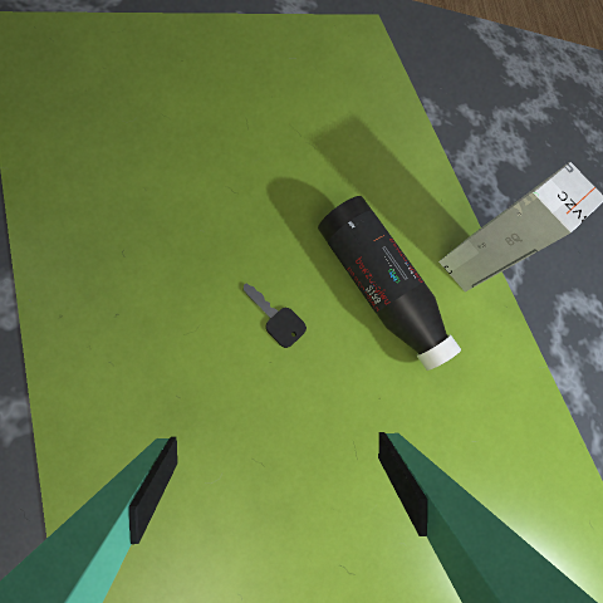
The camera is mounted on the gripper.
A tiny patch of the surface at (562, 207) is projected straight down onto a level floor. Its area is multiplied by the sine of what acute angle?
90°

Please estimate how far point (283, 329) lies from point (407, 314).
92 millimeters

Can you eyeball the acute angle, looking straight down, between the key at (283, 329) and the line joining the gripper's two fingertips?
46°

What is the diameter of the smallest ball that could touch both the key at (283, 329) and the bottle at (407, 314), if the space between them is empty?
52 millimeters

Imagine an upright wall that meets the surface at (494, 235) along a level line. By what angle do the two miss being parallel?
0°

